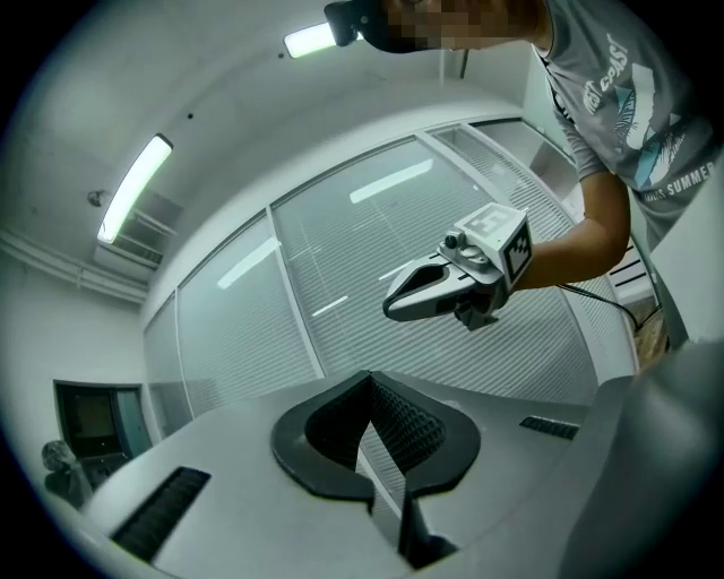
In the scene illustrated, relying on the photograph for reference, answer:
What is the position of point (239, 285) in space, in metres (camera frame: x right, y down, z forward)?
(-0.842, -0.016, 1.004)

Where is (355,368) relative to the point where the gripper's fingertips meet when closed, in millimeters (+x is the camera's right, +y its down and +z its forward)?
(-46, 316, 631)

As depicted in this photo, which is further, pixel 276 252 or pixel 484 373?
pixel 276 252

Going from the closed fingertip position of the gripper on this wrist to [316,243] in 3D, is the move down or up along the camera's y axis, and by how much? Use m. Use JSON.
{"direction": "up", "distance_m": 0.314}

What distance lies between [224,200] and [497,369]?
244.4cm

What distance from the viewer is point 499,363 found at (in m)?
0.61

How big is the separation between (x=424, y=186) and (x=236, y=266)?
4.495ft

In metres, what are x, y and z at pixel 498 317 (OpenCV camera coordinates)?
(0.606, 0.133, 0.651)

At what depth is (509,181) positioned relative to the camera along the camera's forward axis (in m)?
0.80

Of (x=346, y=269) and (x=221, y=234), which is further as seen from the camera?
(x=221, y=234)

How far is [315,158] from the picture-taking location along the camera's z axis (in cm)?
118.4

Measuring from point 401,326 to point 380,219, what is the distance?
0.59 metres

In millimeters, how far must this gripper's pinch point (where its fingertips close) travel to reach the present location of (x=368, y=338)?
689

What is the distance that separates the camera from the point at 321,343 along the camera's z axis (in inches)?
31.57

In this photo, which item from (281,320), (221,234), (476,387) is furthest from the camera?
(221,234)

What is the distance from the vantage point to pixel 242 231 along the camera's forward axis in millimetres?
1134

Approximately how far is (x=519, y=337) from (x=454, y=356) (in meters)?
0.33

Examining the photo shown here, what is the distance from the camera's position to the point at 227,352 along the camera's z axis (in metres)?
0.90

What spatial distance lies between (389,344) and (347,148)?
57.21 inches

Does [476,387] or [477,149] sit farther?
[477,149]

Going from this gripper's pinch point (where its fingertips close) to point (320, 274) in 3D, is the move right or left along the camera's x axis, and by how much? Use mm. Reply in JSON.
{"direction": "left", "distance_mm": 243}

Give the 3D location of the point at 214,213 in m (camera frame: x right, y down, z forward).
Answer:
(-1.509, -0.756, 1.313)

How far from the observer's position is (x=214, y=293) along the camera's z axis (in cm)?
104.7

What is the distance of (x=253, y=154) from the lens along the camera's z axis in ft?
4.23

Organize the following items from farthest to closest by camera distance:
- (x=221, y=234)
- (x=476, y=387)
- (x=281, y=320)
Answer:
(x=221, y=234), (x=281, y=320), (x=476, y=387)

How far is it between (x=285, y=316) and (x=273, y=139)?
5.822 ft

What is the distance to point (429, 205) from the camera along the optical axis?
2.905 feet
